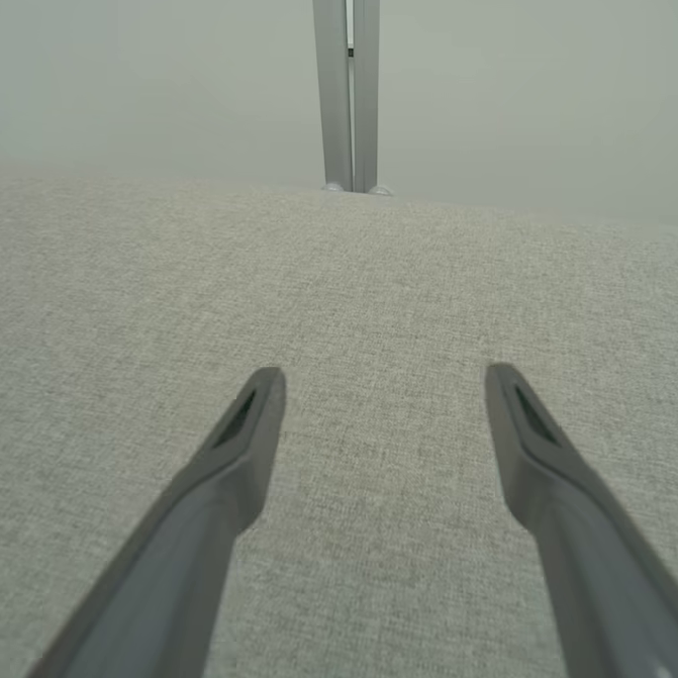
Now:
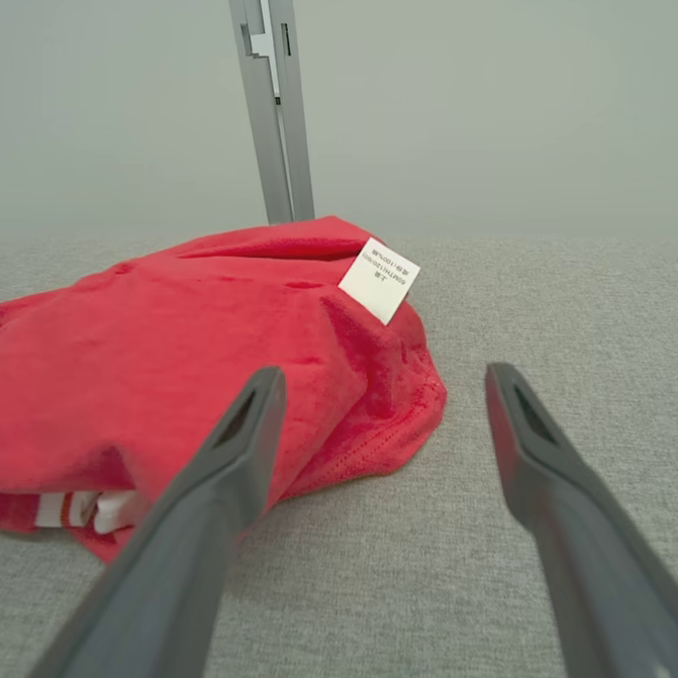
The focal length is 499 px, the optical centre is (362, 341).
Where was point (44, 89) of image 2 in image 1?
[98, 14]
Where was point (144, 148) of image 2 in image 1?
[200, 88]
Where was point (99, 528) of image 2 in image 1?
hidden
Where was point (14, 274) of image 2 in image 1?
[44, 216]
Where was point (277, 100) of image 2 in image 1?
[350, 52]
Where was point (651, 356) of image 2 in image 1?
out of view
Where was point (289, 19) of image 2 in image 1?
out of view
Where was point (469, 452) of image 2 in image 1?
hidden
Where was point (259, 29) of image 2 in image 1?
out of view
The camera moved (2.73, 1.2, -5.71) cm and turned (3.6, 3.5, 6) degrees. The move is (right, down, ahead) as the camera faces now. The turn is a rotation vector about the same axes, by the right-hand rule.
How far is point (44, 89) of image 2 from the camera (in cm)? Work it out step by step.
Same point in image 1: (98, 14)
Lens distortion: too large to triangulate
Estimated depth ≈ 68.2 cm
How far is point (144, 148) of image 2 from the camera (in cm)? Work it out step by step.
Same point in image 1: (200, 88)
Lens distortion: small
With the camera's turn undone = (200, 88) rotated by (-3.6, -3.5, -6) degrees = (147, 140)
Parallax in y = 140 - 148 = -8 px, too small to triangulate
Estimated depth ≈ 71.6 cm
